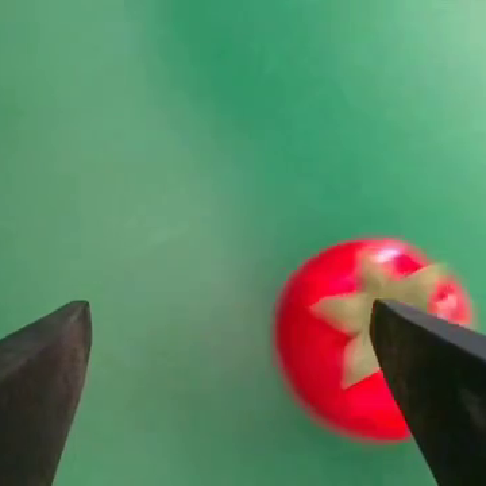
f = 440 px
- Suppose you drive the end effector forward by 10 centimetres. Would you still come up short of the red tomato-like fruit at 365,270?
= No
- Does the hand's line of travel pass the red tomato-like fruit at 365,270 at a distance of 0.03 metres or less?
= No
